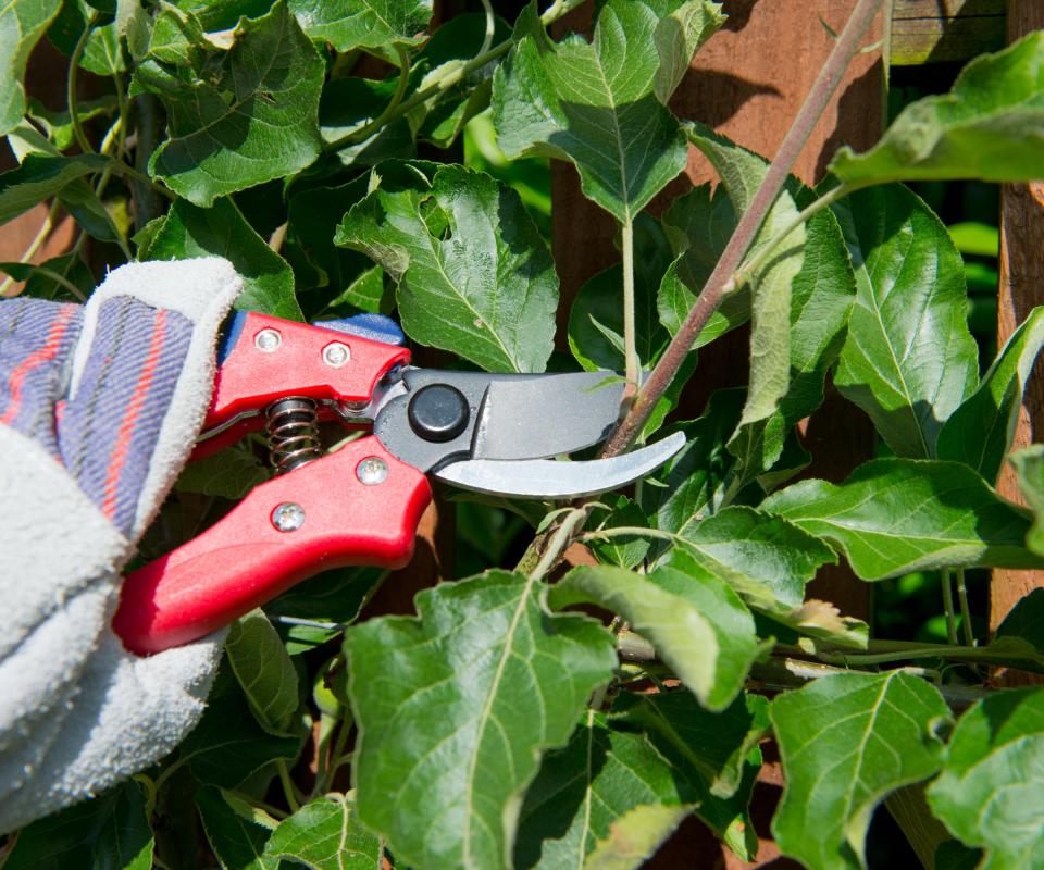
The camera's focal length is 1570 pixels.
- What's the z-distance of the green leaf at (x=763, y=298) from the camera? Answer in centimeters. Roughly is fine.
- Its depth is about 42 cm.
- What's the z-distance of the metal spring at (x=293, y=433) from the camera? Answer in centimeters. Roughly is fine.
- Its depth is about 44 cm.
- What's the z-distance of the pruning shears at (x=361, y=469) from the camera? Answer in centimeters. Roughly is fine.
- Its depth is about 44 cm.
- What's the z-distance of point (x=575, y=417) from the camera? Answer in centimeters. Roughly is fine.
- Its depth is about 45 cm.
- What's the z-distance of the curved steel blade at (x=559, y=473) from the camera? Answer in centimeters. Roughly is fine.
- Its depth is about 44 cm.
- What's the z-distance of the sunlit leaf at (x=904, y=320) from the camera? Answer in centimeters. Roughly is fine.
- Its depth is about 48 cm.
